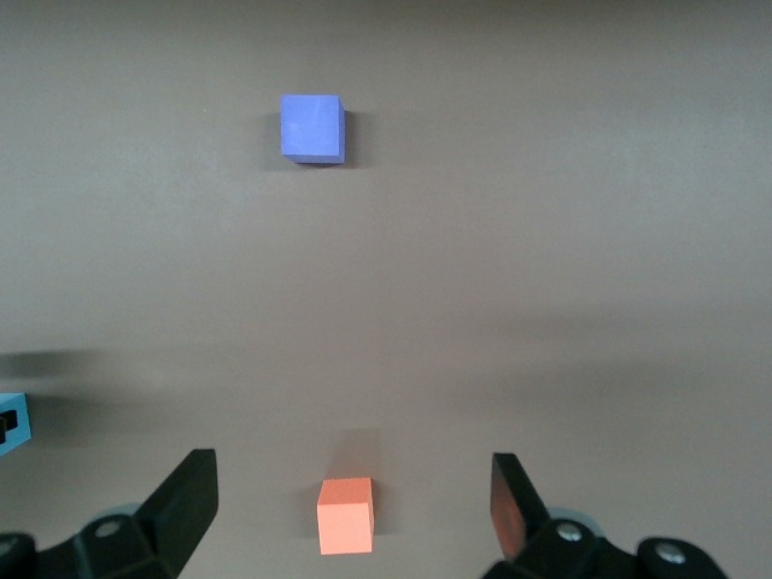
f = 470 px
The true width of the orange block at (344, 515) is 6.5 cm.
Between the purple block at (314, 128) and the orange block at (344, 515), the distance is 43.3 cm.
